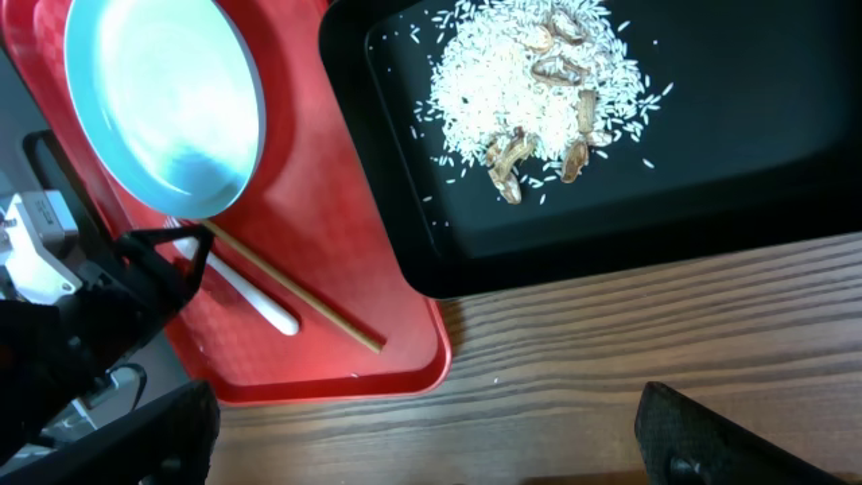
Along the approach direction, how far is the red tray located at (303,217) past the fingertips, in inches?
about 9.8 in
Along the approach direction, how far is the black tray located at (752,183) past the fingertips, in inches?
about 6.2 in
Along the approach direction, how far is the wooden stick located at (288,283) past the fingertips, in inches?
about 9.8 in
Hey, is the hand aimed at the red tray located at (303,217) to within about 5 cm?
no
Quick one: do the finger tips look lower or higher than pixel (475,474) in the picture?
higher
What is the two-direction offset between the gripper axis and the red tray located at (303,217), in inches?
3.9 in left, then 2.1 in down
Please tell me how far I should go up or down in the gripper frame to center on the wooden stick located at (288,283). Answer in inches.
4.5 in down
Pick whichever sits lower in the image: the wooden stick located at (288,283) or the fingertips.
the fingertips
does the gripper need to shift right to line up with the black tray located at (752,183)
yes
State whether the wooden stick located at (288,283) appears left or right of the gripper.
left
